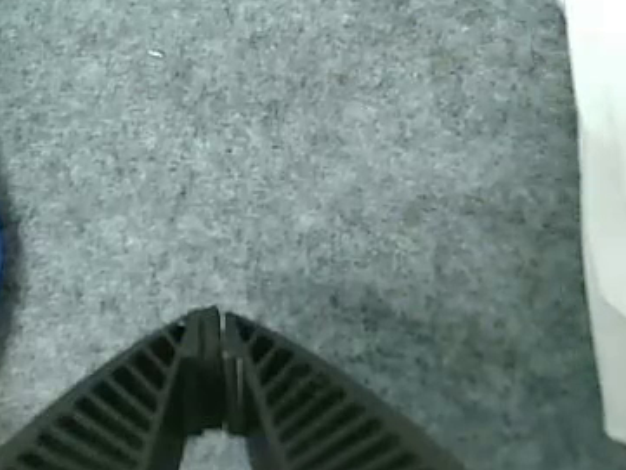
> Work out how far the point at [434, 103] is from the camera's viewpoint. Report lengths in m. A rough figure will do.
0.18 meters
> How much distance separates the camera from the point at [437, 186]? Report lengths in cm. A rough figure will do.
17 centimeters
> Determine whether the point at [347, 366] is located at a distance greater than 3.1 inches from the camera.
yes
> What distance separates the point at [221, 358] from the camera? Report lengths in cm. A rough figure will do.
12 centimeters
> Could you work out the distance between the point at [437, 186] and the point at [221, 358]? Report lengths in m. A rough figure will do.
0.07 meters
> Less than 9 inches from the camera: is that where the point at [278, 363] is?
yes
